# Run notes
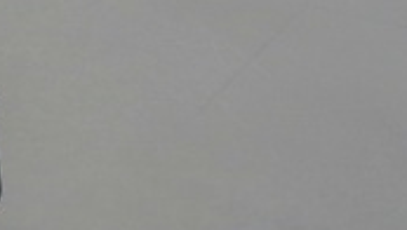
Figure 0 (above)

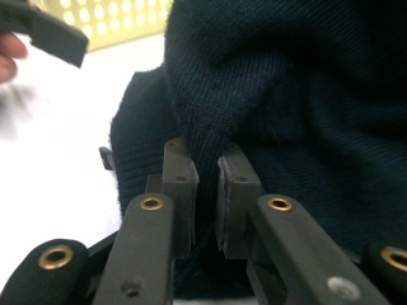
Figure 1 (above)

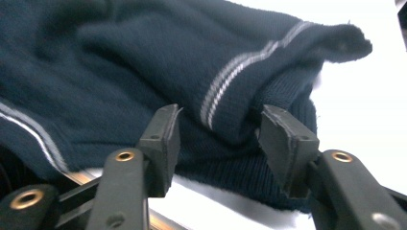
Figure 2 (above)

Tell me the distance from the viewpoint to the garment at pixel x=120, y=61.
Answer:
Approx. 5.7 in
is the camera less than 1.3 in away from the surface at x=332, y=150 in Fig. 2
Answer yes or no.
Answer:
No
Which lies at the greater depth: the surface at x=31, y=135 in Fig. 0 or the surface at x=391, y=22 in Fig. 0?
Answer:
The surface at x=391, y=22 in Fig. 0
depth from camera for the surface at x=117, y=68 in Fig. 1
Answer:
Approx. 9.7 in
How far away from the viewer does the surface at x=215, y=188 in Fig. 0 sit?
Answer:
Approx. 7.6 in
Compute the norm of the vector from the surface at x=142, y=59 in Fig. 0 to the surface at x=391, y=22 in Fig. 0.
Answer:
Approx. 6.0 in
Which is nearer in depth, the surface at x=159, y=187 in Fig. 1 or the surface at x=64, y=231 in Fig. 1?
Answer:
The surface at x=159, y=187 in Fig. 1
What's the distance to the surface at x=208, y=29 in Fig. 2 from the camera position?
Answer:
Approx. 5.2 in
